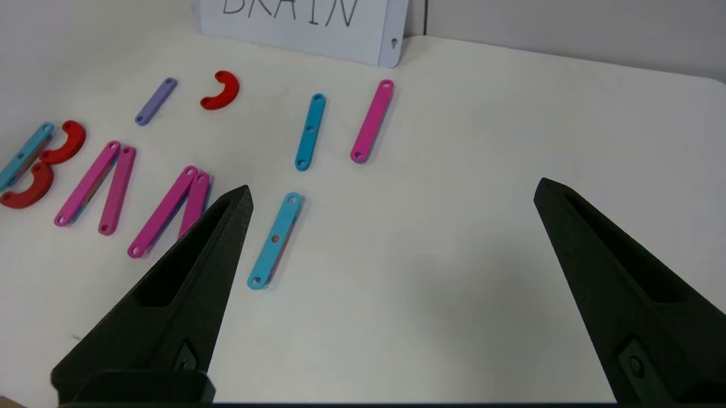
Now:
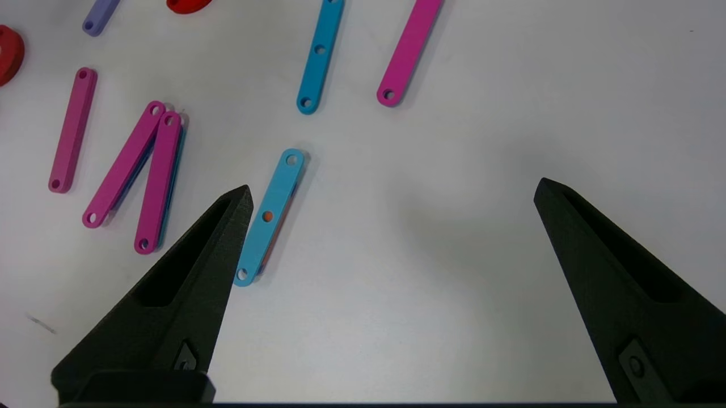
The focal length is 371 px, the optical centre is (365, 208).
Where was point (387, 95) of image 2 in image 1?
[357, 155]
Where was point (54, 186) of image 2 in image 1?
[103, 229]
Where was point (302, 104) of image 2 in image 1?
[298, 164]
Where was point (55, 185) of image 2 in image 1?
[104, 228]
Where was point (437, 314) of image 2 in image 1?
[400, 298]
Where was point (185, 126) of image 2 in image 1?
[211, 182]
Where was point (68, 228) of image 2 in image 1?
[114, 259]
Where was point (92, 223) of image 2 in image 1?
[135, 254]
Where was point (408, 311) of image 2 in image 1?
[380, 299]
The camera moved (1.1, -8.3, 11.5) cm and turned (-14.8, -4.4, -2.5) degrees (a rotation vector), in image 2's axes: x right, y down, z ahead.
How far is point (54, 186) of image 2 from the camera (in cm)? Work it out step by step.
Same point in image 1: (103, 229)
Lens distortion: small
Corrected for the turn = (103, 229) rotated by (14.8, 4.4, 2.5) degrees = (140, 123)
Shift in x = 140 − 54 = 86 px
Pixels from centre = 140 − 365 = -225 px
Depth = (focal length × move right − pixels from centre × move ahead) ÷ shift = (371 × 1.1 − (-225) × 11.5) ÷ 86 = (408.1 − (-2587.5)) ÷ 86 = 2995.6 ÷ 86 = 34.8 cm
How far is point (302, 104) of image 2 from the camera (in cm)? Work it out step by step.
Same point in image 1: (298, 164)
Lens distortion: small
Corrected for the turn = (298, 164) rotated by (14.8, 4.4, 2.5) degrees = (328, 60)
Shift in y = 60 − 104 = -44 px
Pixels from centre = 60 − 208 = -148 px
Depth = (focal length × move down − pixels from centre × move ahead) ÷ shift = (371 × (-8.3) − (-148) × 11.5) ÷ (-44) = (-3079.3 − (-1702)) ÷ (-44) = -1377.3 ÷ (-44) = 31.3 cm
